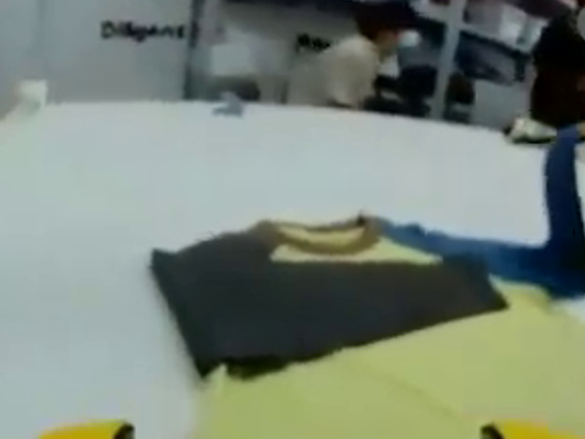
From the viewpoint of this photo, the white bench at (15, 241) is 36.3 cm away.
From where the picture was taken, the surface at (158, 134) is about 75.4 cm away.
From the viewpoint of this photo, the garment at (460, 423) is 23.7 cm away.
